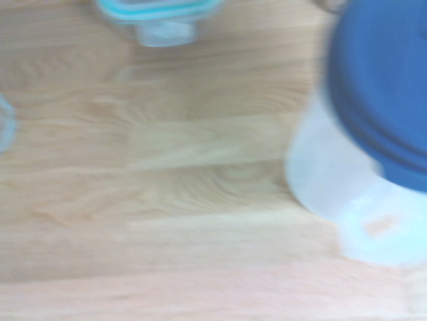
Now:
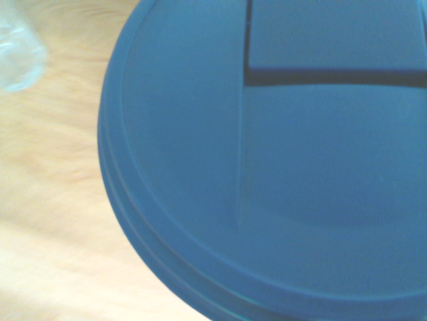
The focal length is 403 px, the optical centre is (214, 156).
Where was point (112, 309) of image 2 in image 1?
out of view
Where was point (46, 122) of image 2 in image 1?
[36, 174]
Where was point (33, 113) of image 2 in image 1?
[19, 170]
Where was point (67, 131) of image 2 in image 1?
[62, 175]
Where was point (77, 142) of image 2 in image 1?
[76, 183]
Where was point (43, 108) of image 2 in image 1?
[29, 161]
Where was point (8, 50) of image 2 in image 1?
out of view
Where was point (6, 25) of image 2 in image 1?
out of view
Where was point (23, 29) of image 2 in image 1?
out of view
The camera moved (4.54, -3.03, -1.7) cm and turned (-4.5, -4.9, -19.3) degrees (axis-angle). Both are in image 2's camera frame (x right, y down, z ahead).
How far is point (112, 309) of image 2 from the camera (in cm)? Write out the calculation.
In image 1: out of view, so can't triangulate
Estimated depth ≈ 38.3 cm
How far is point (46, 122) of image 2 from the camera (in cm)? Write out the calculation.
In image 1: (36, 174)
Lens distortion: small
Without the rotation = (36, 174) rotated by (4.5, 4.9, 19.3) degrees = (84, 90)
Disparity in x = 84 - 46 = 38 px
Pixels from centre = 84 - 214 = -130 px
Depth = (focal length · move right - pixels from centre · move ahead) / disparity = (403 · 4.54 - (-130) · (-1.7)) / 38 = (1829.62 - 221) / 38 = 1608.62 / 38 = 42.3 cm
